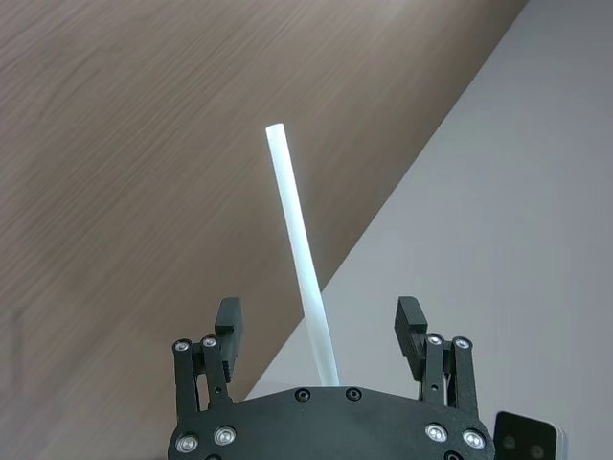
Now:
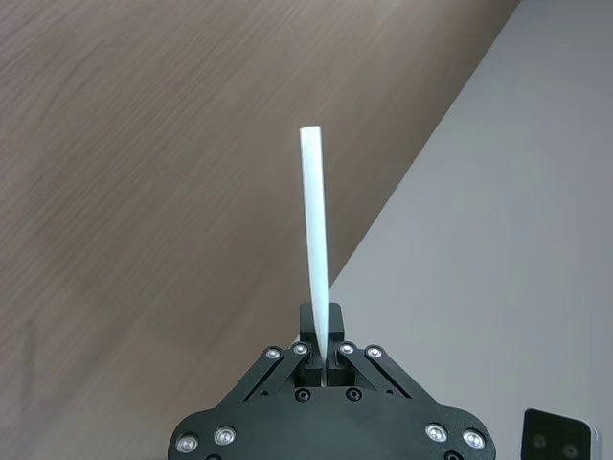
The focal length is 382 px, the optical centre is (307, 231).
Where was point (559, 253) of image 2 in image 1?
[543, 264]
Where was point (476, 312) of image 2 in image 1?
[461, 320]
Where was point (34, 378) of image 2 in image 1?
[22, 370]
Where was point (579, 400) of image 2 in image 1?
[558, 408]
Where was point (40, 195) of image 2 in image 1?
[35, 190]
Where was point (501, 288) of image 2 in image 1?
[485, 297]
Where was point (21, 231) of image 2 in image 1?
[15, 225]
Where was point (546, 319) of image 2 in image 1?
[528, 328]
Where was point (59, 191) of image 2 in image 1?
[54, 187]
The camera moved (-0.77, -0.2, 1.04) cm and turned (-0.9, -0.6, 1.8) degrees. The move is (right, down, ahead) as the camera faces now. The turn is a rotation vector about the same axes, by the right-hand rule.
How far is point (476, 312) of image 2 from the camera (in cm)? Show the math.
In image 1: (461, 320)
Lens distortion: small
Without the rotation = (461, 320) rotated by (0.9, 0.6, -1.8) degrees = (468, 309)
Disparity in x = 468 − 476 = -8 px, too small to triangulate
Estimated depth ≈ 53.3 cm
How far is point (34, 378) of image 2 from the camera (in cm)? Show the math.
In image 1: (22, 370)
Lens distortion: small
Without the rotation = (22, 370) rotated by (0.9, 0.6, -1.8) degrees = (34, 371)
Disparity in y = 371 − 378 = -7 px, too small to triangulate
Estimated depth ≈ 32.3 cm
